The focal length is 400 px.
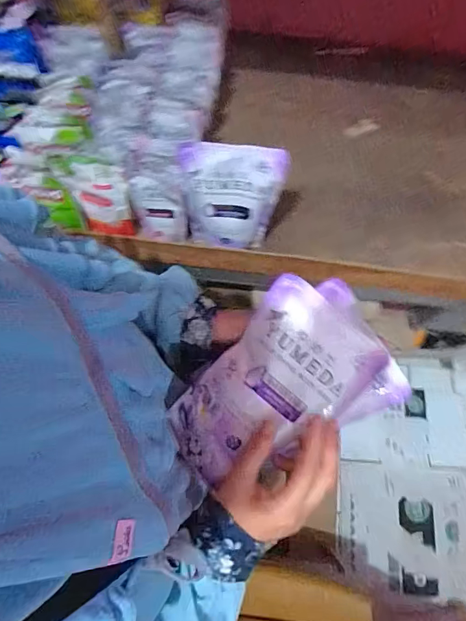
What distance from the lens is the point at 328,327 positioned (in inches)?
14.80

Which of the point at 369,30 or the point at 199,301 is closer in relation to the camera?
the point at 199,301

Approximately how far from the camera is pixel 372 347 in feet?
1.261

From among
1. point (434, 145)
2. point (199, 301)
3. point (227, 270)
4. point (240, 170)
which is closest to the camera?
point (199, 301)

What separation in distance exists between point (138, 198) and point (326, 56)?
503 mm

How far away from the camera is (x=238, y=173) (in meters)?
0.517

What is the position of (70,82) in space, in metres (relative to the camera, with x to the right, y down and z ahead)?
(-0.250, -0.352, 0.607)

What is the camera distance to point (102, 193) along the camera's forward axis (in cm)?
56.1

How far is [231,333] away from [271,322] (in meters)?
0.050

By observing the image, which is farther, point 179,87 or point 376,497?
point 376,497

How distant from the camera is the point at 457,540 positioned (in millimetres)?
1222

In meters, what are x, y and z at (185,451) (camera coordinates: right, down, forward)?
(-0.047, 0.138, 0.392)

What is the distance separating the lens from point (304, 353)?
374mm

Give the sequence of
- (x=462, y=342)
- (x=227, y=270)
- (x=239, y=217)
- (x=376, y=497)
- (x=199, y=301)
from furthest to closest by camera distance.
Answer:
(x=376, y=497) > (x=462, y=342) > (x=227, y=270) > (x=239, y=217) > (x=199, y=301)

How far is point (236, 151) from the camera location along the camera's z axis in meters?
0.492

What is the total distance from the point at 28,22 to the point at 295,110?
468mm

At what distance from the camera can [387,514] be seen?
4.087ft

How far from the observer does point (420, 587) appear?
1.209 m

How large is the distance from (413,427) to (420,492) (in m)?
0.195

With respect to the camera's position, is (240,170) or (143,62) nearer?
(240,170)

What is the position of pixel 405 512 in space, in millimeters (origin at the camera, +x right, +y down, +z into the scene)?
(532, 623, 1247)

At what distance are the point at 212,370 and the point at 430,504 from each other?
3.905 ft

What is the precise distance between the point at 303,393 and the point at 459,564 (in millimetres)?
1214
